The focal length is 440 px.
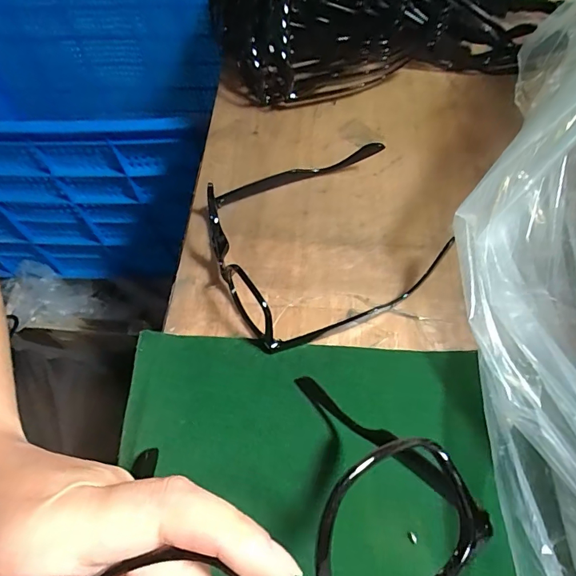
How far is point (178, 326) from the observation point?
1.029ft

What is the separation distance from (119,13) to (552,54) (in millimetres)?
758

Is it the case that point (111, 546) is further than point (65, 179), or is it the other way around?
point (65, 179)

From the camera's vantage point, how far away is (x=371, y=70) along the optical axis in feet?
1.421

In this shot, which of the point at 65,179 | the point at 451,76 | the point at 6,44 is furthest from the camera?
the point at 6,44

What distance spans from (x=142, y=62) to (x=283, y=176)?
673 mm

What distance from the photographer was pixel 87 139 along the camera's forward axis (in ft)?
1.811

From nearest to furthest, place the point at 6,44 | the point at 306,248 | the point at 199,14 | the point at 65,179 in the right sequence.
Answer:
the point at 306,248, the point at 65,179, the point at 199,14, the point at 6,44

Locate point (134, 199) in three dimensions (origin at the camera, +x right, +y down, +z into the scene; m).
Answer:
(-0.231, -0.133, 0.660)

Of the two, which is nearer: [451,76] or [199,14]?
[451,76]

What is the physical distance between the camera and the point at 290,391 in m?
0.289

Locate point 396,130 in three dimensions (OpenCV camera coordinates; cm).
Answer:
(10.2, -14.9, 41.3)

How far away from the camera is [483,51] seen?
18.02 inches

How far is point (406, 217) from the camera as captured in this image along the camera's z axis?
1.195 feet

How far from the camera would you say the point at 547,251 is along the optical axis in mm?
309

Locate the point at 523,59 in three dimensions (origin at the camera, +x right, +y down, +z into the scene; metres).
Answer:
(0.204, -0.198, 0.379)

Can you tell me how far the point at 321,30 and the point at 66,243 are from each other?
55.3 cm

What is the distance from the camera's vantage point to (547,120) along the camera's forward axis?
275 millimetres

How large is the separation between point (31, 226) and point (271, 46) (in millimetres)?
531

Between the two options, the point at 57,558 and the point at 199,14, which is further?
the point at 199,14

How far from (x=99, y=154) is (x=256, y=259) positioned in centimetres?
36.1

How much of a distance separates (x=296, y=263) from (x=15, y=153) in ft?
1.568

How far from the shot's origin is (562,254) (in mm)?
301
